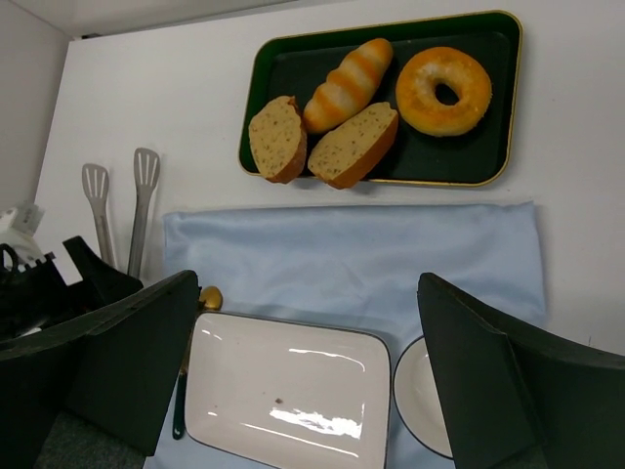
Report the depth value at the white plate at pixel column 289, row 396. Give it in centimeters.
roughly 42.8cm

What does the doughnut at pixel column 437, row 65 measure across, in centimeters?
roughly 9.4cm

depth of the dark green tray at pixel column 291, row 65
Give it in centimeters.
roughly 49.6cm

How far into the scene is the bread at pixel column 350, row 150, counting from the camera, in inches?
roughly 15.5in

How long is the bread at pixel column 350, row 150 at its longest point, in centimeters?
roughly 10.4cm

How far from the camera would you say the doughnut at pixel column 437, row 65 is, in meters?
roughly 0.378m

